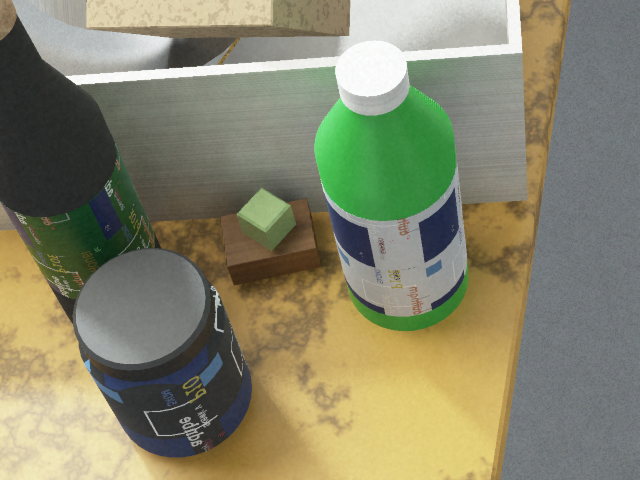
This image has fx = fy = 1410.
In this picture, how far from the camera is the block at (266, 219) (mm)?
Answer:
714
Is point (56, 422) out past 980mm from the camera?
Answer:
No
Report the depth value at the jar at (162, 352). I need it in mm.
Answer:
616
